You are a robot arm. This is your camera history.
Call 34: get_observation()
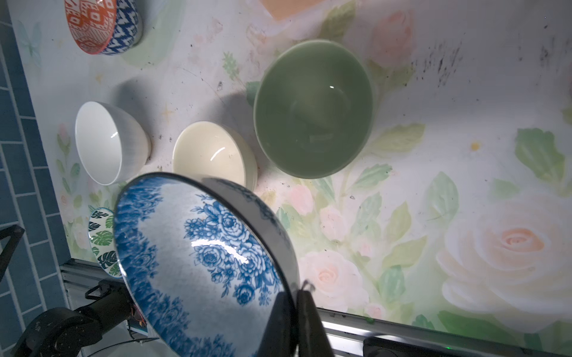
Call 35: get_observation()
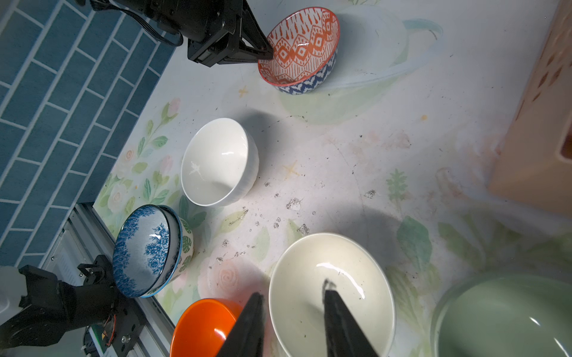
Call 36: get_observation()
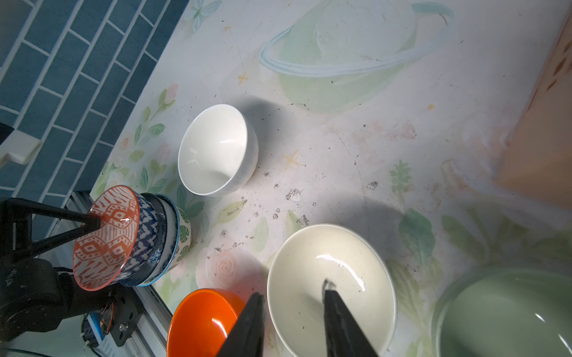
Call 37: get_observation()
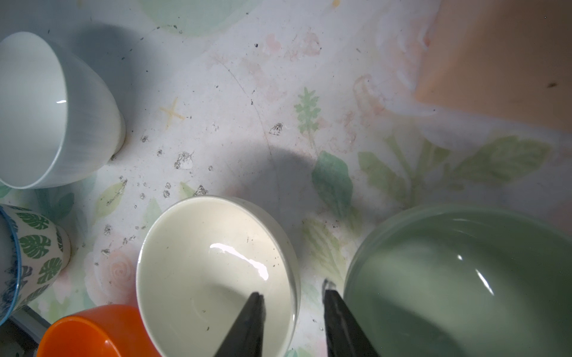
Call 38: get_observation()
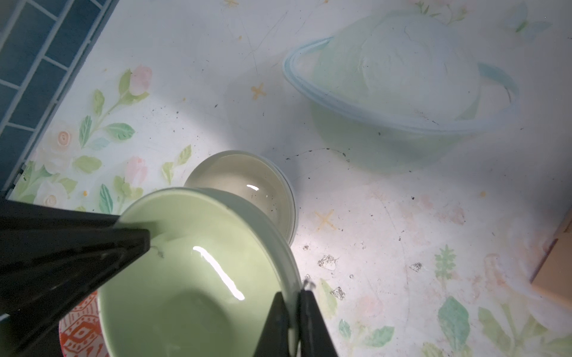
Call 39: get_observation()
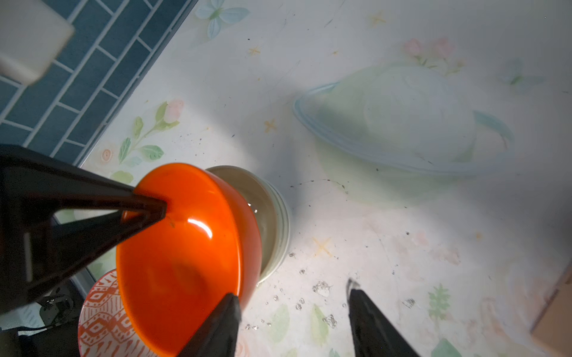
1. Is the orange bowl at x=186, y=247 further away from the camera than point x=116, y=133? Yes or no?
No
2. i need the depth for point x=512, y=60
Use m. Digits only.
0.255
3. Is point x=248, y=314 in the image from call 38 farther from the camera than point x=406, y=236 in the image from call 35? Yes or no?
No
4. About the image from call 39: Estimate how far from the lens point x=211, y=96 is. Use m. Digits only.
0.355
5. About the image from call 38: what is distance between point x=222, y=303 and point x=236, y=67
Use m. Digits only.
0.280
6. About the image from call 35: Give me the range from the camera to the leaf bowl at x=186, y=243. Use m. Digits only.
0.292
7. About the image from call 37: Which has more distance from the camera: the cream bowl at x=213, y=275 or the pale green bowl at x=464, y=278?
cream bowl
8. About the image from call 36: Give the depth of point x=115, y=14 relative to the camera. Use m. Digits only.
0.453
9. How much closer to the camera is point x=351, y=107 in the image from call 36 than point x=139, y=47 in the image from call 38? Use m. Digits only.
0.046
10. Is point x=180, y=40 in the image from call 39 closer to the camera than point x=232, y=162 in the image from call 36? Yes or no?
No
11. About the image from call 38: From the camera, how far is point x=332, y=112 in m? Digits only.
0.262
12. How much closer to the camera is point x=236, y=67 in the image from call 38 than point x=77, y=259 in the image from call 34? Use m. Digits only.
0.280
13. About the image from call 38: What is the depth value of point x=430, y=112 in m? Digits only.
0.244
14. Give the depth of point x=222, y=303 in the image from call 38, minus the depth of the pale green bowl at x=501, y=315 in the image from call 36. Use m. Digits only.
-0.045
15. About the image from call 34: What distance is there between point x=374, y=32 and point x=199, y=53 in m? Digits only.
0.240
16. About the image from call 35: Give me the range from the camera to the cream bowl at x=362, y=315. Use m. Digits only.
0.218
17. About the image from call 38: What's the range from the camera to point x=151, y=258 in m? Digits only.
0.124
